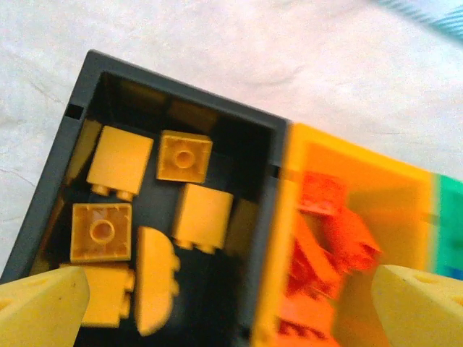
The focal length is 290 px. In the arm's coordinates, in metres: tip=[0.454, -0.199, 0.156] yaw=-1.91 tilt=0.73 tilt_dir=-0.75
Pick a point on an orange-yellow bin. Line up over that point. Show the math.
Orange-yellow bin: pixel (362, 155)
Spot straight below the gripper: (177, 257)
Offset right in the image ≈ 0.112 m
Offset up in the image ≈ 0.065 m
Image right, in the arm's axes = (cos(yaw), sin(yaw)) = (cos(-1.91), sin(-1.91)) = (-0.333, -0.943)
Image up, in the arm's axes = (-sin(yaw), cos(yaw)) = (0.943, -0.333)
Move = offset right × image right + offset up × image up = 0.112 × (-0.333, -0.943) + 0.065 × (0.943, -0.333) = (0.024, -0.127) m
Goal = tip + move = (0.454, -0.199) + (0.024, -0.127) = (0.478, -0.326) m
Length of the move = √(0.024² + (-0.127)²) = 0.129 m
Lined up already (within 0.02 m)? 0.129 ≥ 0.02, so no
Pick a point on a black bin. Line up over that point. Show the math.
Black bin: pixel (54, 163)
Spot straight below the gripper: (177, 257)
Offset right in the image ≈ -0.067 m
Offset up in the image ≈ 0.048 m
Image right, in the arm's axes = (cos(yaw), sin(yaw)) = (cos(-1.91), sin(-1.91)) = (-0.333, -0.943)
Image up, in the arm's axes = (-sin(yaw), cos(yaw)) = (0.943, -0.333)
Move = offset right × image right + offset up × image up = -0.067 × (-0.333, -0.943) + 0.048 × (0.943, -0.333) = (0.068, 0.047) m
Goal = tip + move = (0.454, -0.199) + (0.068, 0.047) = (0.522, -0.152) m
Length of the move = √(0.068² + 0.047²) = 0.083 m
Lined up already (within 0.02 m)? 0.083 ≥ 0.02, so no
